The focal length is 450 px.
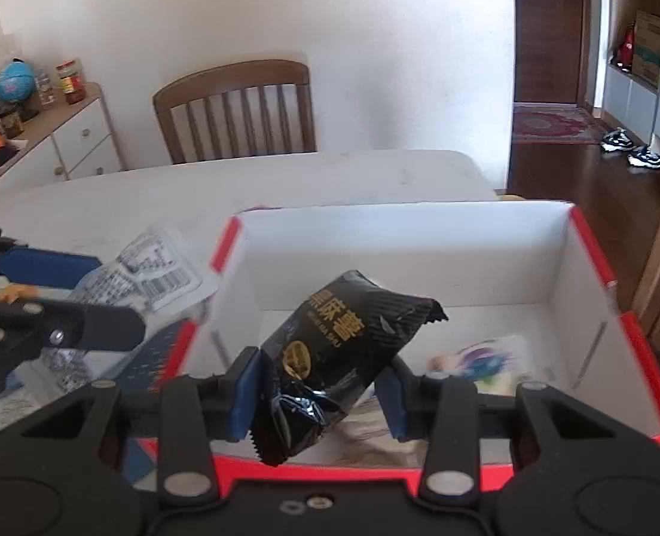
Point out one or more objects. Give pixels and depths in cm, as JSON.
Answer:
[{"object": "black packet", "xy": [331, 352], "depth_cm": 12.2}]

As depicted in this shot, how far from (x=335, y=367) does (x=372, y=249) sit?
0.246 metres

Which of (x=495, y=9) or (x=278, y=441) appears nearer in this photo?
(x=278, y=441)

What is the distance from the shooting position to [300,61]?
1.174m

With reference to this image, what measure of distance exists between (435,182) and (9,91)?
52.10 inches

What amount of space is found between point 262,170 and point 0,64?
1.210 metres

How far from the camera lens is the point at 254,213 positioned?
0.351 m

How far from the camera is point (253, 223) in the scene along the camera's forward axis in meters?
0.355

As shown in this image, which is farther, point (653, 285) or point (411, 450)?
point (653, 285)

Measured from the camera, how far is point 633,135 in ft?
7.036

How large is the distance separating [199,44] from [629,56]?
2389 mm

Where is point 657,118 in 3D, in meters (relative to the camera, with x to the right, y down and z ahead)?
(1.796, -0.798, 1.846)

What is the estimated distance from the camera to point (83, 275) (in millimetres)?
200

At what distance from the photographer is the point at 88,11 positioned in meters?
1.044

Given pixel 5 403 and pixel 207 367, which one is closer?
pixel 207 367

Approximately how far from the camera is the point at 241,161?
68.1 cm

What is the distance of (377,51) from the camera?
1.143 meters

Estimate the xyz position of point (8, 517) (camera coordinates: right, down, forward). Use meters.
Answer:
(-0.043, 0.034, 0.041)
